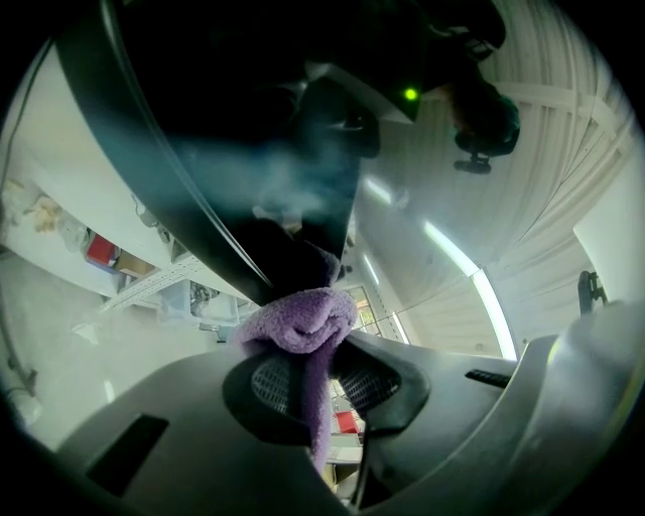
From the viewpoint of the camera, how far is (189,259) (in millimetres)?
459
